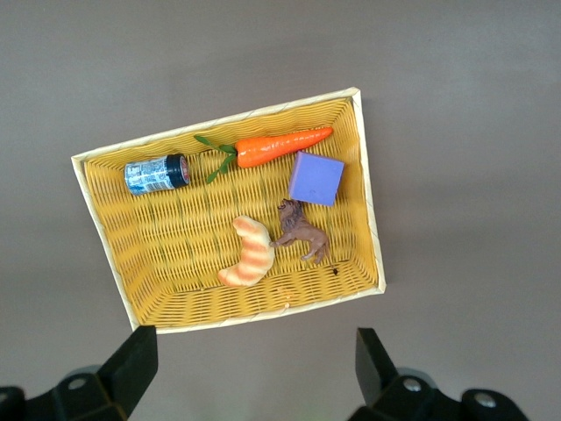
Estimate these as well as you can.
Input: What depth would a depth sensor at the camera report for the point at x=493, y=365?
A: 42 centimeters
B: 30 centimeters
C: 84 centimeters
D: 60 centimeters
Output: D
Input: What is the depth value of the yellow basket near x=368, y=220?
A: 12 centimeters
B: 6 centimeters
C: 24 centimeters
D: 47 centimeters
Output: D
Input: Next, the distance between the point at x=511, y=204 and the yellow basket near x=368, y=220.
A: 11 centimeters
B: 7 centimeters
C: 17 centimeters
D: 25 centimeters
Output: D
Input: Is the point at x=333, y=138 less than 24 centimeters away from where the picture was taken?
A: Yes
B: No
Output: B
Input: i need the depth for the point at x=312, y=341
A: 40 centimeters
B: 59 centimeters
Output: B
Input: How far away from the viewer does the point at x=493, y=15 sit?
A: 47 centimeters
B: 93 centimeters
Output: A
Input: Along the viewing direction, how far away is the point at x=511, y=204?
A: 26 centimeters
B: 53 centimeters
Output: B
